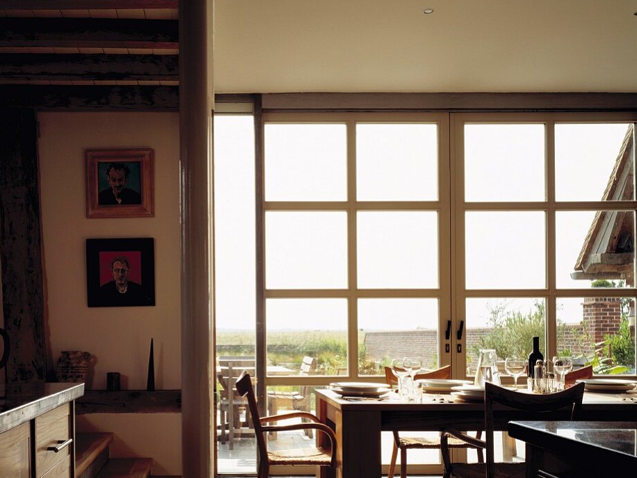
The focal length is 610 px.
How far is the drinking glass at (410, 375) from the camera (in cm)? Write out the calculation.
Edges: (412, 358), (411, 400)
Real size: about 23.1 cm
Apparent size = sqrt((412 - 411)^2 + (400 - 358)^2) = 42 px
Distance from the camera = focal length * real size / apparent size = 610 * 23.1 / 42 = 335.5 cm
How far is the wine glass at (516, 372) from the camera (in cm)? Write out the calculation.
Edges: (515, 357), (515, 386)
Real size: about 15.8 cm
Apparent size = 386 - 357 = 29 px
Distance from the camera = focal length * real size / apparent size = 610 * 15.8 / 29 = 332.3 cm
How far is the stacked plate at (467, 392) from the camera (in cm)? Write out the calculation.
Edges: (450, 392), (484, 393)
Real size: about 17.4 cm
Apparent size = sqrt((484 - 450)^2 + (393 - 392)^2) = 34 px
Distance from the camera = focal length * real size / apparent size = 610 * 17.4 / 34 = 312.2 cm
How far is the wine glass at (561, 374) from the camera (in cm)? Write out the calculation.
Edges: (562, 358), (562, 390)
Real size: about 16.9 cm
Apparent size = 390 - 358 = 32 px
Distance from the camera = focal length * real size / apparent size = 610 * 16.9 / 32 = 322.2 cm
